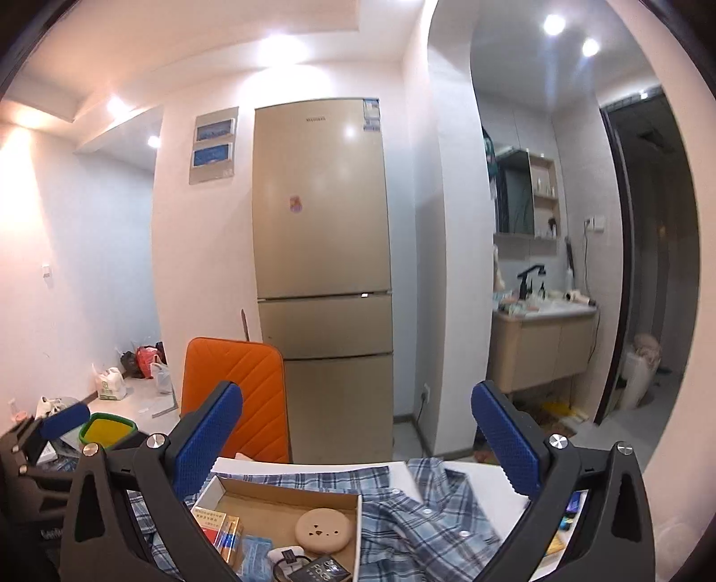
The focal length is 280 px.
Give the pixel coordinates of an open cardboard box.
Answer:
(358, 524)

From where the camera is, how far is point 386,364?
107.1 cm

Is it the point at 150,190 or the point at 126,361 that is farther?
the point at 150,190

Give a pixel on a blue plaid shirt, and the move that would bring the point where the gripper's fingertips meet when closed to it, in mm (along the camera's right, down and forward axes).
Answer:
(416,524), offset (78, 261, 143)

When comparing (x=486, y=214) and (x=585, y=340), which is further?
(x=585, y=340)

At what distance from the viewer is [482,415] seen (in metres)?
0.095

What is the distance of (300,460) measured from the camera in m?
1.124

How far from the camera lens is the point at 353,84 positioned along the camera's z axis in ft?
4.312

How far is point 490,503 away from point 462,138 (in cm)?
128.2

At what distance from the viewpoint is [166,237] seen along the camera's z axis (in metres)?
1.391

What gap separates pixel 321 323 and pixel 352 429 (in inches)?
19.36

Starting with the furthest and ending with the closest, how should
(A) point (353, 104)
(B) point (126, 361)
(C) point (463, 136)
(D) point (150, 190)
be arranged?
(D) point (150, 190) > (B) point (126, 361) > (C) point (463, 136) > (A) point (353, 104)

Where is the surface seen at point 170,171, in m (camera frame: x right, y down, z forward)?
(-1.209, -0.840, 1.321)

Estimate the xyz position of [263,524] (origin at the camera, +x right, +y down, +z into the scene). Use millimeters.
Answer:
(-139, 328, 288)

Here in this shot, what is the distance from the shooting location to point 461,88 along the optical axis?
3.126 feet

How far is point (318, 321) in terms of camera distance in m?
1.024

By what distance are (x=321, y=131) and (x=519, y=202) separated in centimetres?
127.6

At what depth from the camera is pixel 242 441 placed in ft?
2.050

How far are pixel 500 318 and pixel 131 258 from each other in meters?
3.511
